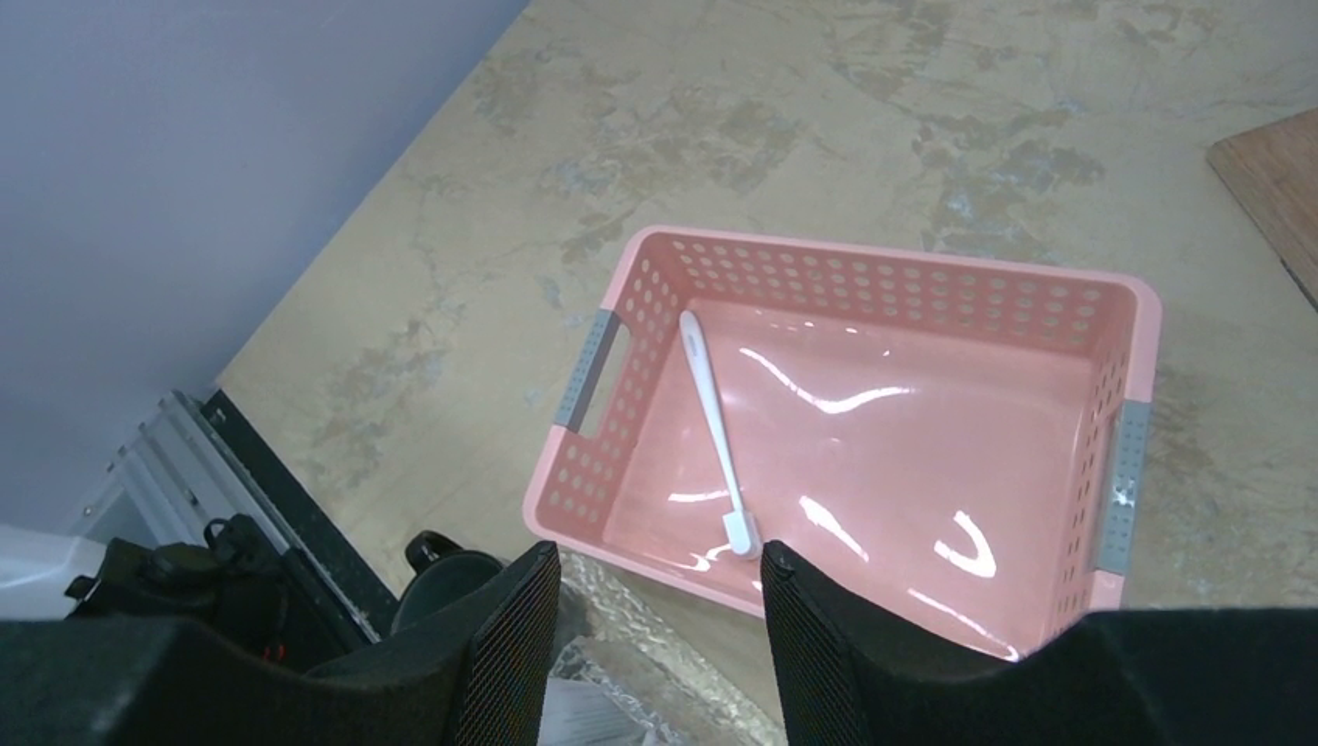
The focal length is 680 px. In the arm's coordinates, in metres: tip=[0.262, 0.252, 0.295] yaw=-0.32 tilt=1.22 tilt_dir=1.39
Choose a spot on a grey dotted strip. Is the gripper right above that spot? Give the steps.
Grey dotted strip: at (574, 404)
Going straight down, the gripper lands at: (838, 648)
Offset right in the picture ≈ -0.130 m
Offset up in the picture ≈ 0.138 m
Picture right, in the arm's axes = (cos(yaw), sin(yaw)) = (cos(-0.32), sin(-0.32)) = (0.949, -0.315)
Picture up, in the arm's axes = (-sin(yaw), cos(yaw)) = (0.315, 0.949)
Move = offset right × picture right + offset up × picture up = -0.130 × (0.949, -0.315) + 0.138 × (0.315, 0.949) = (-0.080, 0.172) m
Goal = tip + move = (0.262, 0.252) + (-0.080, 0.172) = (0.182, 0.424) m
Distance to move = √((-0.080)² + 0.172²) = 0.190 m
Lined up (within 0.02 m)? 0.190 ≥ 0.02, so no
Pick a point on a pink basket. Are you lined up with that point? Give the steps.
Pink basket: at (936, 379)
Going straight down, the gripper lands at: (838, 648)
Offset right in the picture ≈ 0.080 m
Offset up in the picture ≈ 0.154 m
Picture right, in the arm's axes = (cos(yaw), sin(yaw)) = (cos(-0.32), sin(-0.32)) = (0.949, -0.315)
Picture up, in the arm's axes = (-sin(yaw), cos(yaw)) = (0.315, 0.949)
Move = offset right × picture right + offset up × picture up = 0.080 × (0.949, -0.315) + 0.154 × (0.315, 0.949) = (0.124, 0.121) m
Goal = tip + move = (0.262, 0.252) + (0.124, 0.121) = (0.386, 0.373) m
Distance to move = √(0.124² + 0.121²) = 0.173 m
Lined up (within 0.02 m)? 0.173 ≥ 0.02, so no
